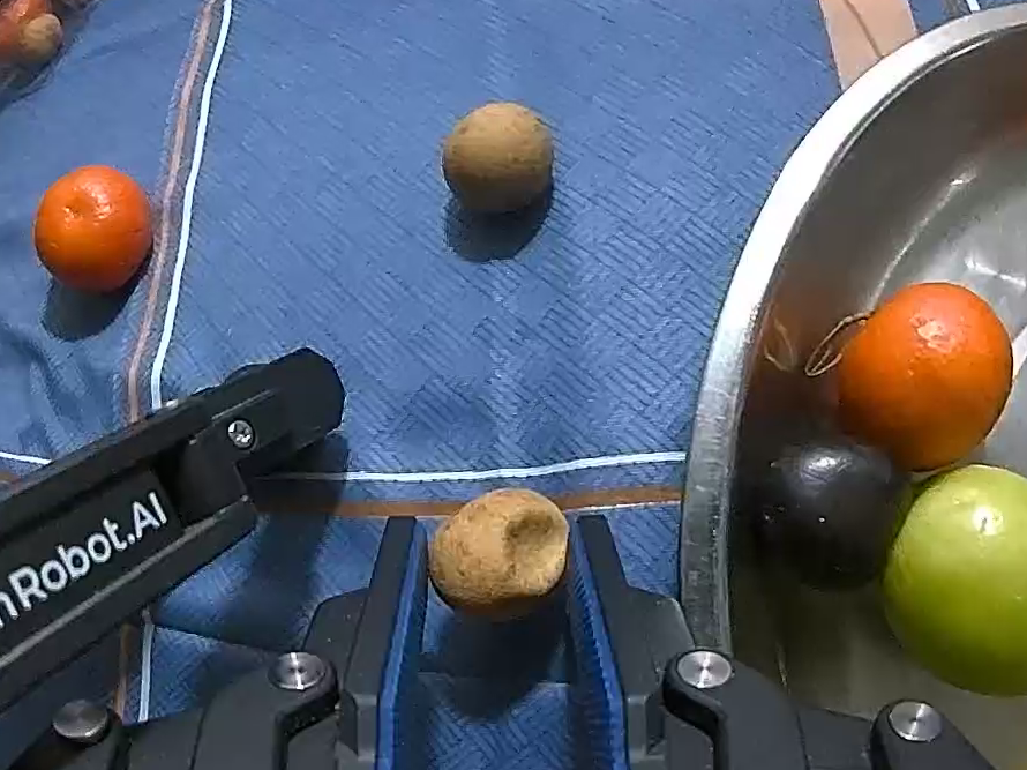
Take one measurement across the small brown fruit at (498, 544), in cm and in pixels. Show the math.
True size: about 2.3 cm
Edge pixels: (498, 490), (498, 615)
Apparent size = 615 - 490 = 125 px
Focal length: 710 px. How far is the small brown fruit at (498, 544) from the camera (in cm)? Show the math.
Depth = focal length * true size / apparent size = 710 * 2.3 / 125 = 13.1 cm
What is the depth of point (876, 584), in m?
0.118
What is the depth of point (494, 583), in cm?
11.9
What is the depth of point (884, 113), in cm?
11.8
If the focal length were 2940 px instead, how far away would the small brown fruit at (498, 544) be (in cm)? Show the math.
Depth = focal length * true size / apparent size = 2940 * 2.3 / 125 = 54.1 cm
